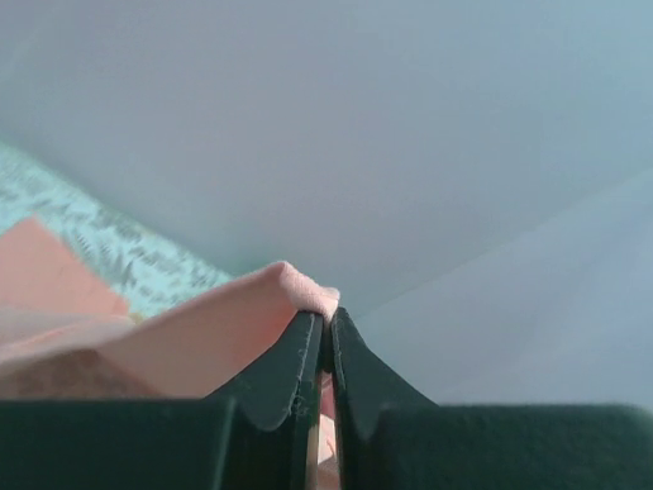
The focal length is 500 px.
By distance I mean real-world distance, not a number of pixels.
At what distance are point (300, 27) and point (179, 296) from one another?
452 mm

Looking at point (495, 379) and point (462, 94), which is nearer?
point (462, 94)

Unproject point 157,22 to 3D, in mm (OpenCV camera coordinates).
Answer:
(-205, -270, 605)

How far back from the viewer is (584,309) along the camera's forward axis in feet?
2.822

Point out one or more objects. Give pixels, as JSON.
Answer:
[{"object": "cloth", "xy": [205, 328]}]

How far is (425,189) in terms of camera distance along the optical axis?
0.880 meters

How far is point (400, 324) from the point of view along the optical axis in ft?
3.570

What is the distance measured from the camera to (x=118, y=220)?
78.5cm

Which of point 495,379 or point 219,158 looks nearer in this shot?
point 219,158

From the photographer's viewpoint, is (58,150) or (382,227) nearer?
(58,150)

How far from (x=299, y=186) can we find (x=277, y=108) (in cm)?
15.7

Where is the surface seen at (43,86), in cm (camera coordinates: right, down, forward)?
(-37.0, -20.7, 64.8)

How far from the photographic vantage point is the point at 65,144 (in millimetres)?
717

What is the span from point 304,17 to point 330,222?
381 millimetres

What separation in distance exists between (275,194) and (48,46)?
1.249 feet

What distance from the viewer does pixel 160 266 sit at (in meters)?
0.809

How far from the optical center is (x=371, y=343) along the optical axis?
1.119 meters

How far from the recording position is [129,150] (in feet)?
2.421
